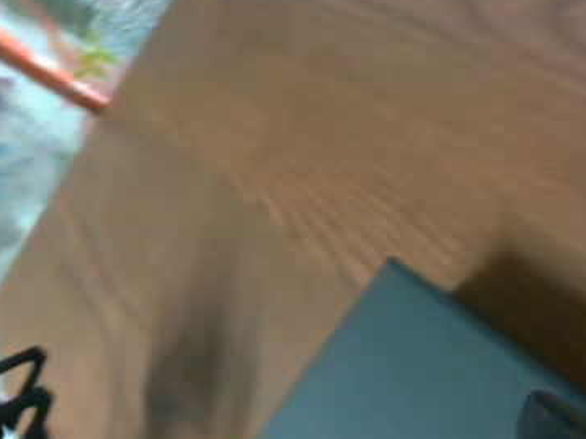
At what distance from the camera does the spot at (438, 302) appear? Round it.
11 inches
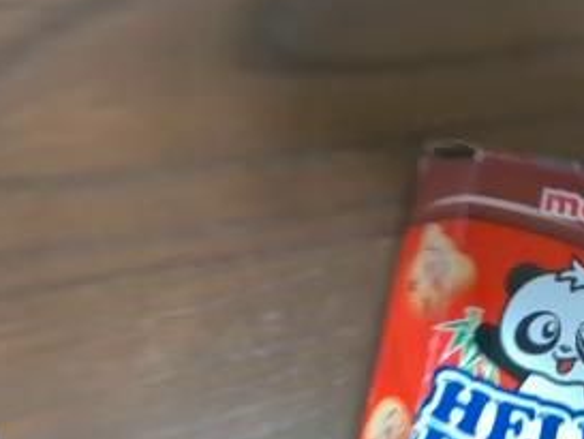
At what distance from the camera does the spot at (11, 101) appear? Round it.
9 inches
